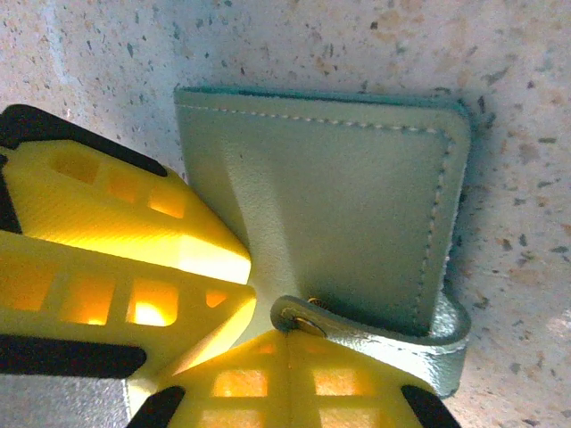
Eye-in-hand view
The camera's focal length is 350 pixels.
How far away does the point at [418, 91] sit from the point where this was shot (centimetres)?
about 6.9 centimetres
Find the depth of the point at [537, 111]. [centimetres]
about 5.9 centimetres
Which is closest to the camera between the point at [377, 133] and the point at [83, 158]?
the point at [377, 133]
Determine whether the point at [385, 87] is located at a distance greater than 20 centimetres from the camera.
no
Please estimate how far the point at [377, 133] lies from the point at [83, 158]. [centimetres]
about 7.2 centimetres
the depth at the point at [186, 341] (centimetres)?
about 6.9 centimetres
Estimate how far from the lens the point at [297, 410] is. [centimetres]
about 5.6 centimetres
